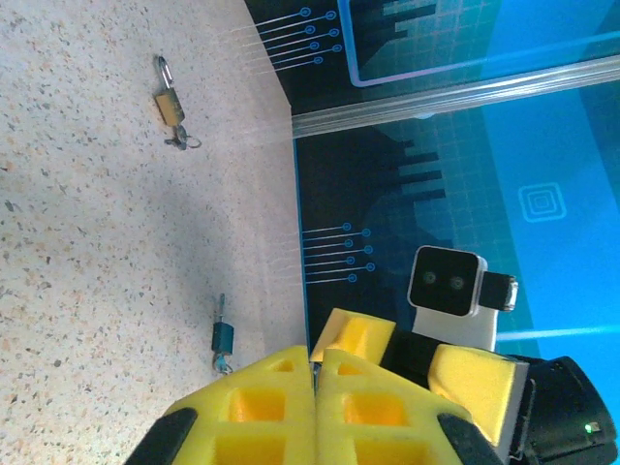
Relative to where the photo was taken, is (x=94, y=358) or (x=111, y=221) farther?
(x=111, y=221)

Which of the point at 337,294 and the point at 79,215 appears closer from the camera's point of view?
the point at 79,215

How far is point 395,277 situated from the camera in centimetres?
74.9

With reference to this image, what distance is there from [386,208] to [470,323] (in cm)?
57.9

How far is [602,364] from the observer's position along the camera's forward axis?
2.088ft

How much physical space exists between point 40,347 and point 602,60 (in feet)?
3.27

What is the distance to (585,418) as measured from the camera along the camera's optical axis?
0.24 m

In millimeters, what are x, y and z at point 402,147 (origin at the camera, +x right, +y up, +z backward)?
(202, 183, -821)

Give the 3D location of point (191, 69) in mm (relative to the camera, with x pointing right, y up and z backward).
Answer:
(-113, 155, -358)

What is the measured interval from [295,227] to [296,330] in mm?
199

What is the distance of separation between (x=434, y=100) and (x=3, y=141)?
0.81 meters

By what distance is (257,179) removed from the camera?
51.8 cm

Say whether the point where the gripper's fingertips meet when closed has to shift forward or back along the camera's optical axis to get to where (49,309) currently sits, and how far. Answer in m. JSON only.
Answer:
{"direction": "forward", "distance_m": 0.081}

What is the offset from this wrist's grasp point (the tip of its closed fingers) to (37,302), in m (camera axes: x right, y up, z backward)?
(-0.124, 0.002, -0.075)

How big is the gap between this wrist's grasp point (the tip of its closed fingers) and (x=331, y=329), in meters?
0.09

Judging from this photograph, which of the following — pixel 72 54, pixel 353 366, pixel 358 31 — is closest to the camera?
pixel 353 366

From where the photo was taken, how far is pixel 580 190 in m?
0.72

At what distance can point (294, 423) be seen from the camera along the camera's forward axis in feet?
0.20

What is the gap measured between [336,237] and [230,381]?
728 mm

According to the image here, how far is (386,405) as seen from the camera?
0.234 ft

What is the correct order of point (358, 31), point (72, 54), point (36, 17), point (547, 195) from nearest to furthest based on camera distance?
point (36, 17) → point (72, 54) → point (358, 31) → point (547, 195)

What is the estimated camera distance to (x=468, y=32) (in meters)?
0.67

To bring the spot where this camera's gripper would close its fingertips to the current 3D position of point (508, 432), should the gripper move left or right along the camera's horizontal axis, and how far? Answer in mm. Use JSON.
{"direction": "right", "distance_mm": 82}

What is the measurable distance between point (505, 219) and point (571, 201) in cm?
12.5

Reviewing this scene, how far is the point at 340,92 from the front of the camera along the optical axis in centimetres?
80.6

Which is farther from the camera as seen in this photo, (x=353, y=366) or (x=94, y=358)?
(x=94, y=358)

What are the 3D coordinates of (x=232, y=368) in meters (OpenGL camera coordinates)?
(-0.075, -0.131, -0.360)
